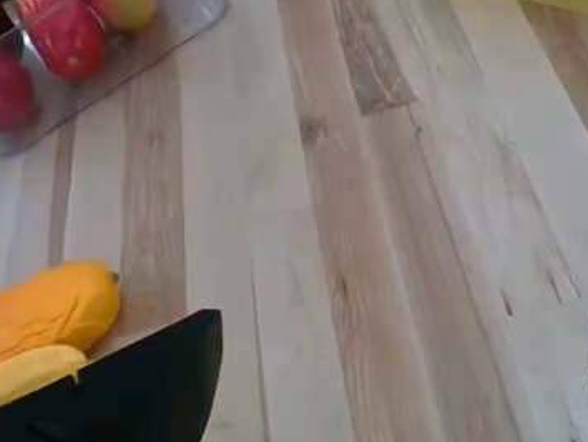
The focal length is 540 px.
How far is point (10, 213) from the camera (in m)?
0.397
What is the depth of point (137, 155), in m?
0.399
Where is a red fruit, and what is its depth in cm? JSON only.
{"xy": [67, 35], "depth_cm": 41.3}
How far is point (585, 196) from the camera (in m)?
0.308
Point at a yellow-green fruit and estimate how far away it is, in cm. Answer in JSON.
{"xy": [49, 363], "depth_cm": 27.8}
